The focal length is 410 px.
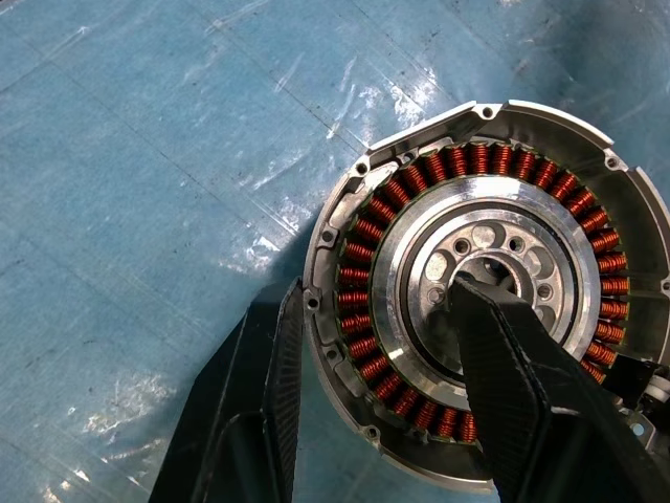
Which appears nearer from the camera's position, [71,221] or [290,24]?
[71,221]

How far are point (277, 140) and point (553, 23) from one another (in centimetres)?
13.7

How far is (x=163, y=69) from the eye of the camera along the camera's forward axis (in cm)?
12.4

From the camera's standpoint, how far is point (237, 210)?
12.3 centimetres

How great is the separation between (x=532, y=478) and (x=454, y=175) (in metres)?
0.071

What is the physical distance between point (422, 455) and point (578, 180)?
3.26 inches

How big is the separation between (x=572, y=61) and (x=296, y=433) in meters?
0.186

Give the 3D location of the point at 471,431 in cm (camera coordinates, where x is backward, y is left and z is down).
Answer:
(-10.4, -3.5, 4.5)

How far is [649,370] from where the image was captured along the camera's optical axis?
10.2 cm

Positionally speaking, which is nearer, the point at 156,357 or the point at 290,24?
the point at 156,357

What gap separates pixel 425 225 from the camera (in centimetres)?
10.7

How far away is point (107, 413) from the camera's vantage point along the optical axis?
109 millimetres

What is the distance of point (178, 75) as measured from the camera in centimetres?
12.5

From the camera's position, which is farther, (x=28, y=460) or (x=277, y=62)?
(x=277, y=62)

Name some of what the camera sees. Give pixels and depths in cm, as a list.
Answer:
- motor housing (403, 189): 10.9 cm

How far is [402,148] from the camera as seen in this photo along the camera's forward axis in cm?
11.4

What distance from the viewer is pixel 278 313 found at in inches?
3.12

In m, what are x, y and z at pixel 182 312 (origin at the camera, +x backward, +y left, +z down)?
(-0.117, 0.043, 0.017)
